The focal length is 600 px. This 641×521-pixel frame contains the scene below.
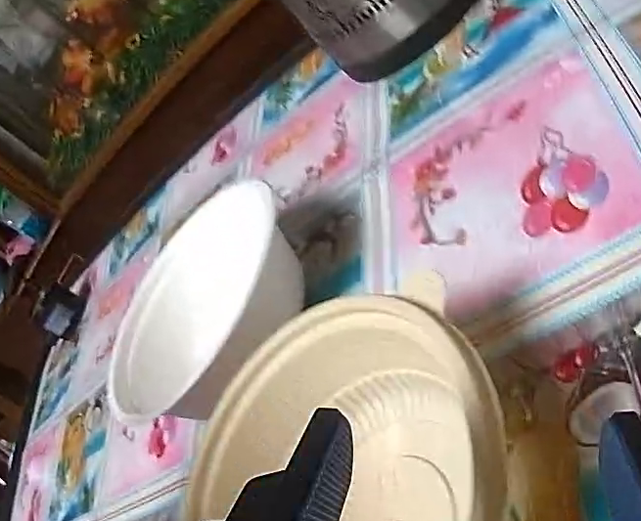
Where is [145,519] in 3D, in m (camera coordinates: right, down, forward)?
(-0.119, 0.159, 0.348)

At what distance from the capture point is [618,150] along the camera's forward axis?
219 mm

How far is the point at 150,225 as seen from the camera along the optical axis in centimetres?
64.7

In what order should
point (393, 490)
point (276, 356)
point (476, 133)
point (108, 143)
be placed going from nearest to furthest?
point (393, 490)
point (276, 356)
point (476, 133)
point (108, 143)

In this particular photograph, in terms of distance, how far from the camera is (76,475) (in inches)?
18.81

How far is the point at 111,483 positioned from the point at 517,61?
0.397m

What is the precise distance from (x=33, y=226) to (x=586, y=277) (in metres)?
1.674

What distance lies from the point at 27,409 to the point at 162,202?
0.352 m

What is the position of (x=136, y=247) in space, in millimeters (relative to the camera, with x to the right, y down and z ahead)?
(-206, -15, 649)

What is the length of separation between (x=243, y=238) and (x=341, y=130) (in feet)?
0.367

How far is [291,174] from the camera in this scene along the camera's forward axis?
435 millimetres

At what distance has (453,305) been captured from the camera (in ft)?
0.801

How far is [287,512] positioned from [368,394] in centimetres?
14.6

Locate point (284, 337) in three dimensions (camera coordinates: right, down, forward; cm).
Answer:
(-1.4, 2.9, 23.1)

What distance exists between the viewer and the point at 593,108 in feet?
0.794

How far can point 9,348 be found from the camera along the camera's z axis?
1.778m

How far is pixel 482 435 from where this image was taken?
0.475ft

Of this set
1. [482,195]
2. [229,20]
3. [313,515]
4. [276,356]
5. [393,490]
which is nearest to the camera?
[313,515]

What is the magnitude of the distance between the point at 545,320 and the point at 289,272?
0.135 m

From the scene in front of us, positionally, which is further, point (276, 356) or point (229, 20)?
point (229, 20)

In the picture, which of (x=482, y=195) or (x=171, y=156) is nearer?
(x=482, y=195)

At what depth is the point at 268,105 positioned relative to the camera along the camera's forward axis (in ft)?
1.854
